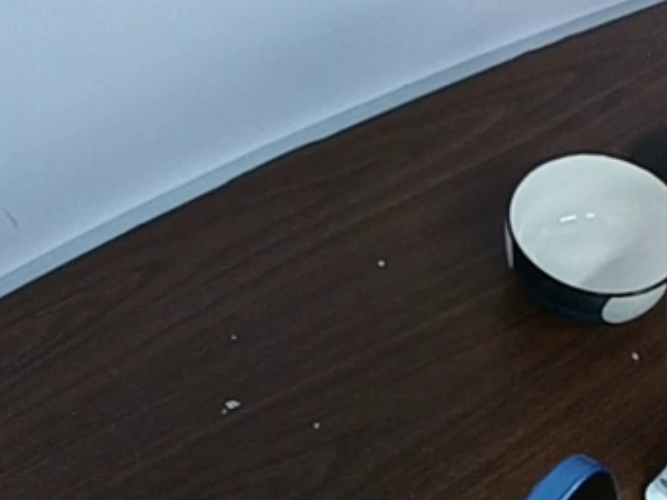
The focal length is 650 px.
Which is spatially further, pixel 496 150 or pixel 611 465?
pixel 496 150

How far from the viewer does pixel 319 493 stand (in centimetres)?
35.4

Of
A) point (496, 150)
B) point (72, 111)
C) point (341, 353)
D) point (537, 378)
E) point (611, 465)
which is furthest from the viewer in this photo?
point (496, 150)

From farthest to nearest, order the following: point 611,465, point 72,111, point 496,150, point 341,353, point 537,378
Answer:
point 496,150, point 72,111, point 341,353, point 537,378, point 611,465

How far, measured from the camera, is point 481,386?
1.245 feet

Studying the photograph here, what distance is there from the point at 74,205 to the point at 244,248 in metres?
0.149

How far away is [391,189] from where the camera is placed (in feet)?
1.594

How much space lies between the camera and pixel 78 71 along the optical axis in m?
0.428

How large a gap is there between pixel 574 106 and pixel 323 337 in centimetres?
29.5

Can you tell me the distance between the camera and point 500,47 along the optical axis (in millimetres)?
598

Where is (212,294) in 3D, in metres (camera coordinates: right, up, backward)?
(-0.084, -0.031, -0.448)

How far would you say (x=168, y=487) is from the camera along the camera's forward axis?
1.204 feet

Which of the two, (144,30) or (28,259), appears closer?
(144,30)

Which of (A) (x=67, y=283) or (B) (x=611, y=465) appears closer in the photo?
(B) (x=611, y=465)

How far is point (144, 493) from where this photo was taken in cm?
36.6

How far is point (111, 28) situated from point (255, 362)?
24.4 centimetres

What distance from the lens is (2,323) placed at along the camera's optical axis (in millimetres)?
456

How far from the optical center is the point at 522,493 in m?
0.336

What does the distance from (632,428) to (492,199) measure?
0.198 metres

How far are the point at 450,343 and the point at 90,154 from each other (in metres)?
0.298

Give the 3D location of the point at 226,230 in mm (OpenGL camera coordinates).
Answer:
(-79, 14, -482)

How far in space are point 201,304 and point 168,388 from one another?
0.064m

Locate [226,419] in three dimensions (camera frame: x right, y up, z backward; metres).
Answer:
(-0.067, -0.102, -0.390)
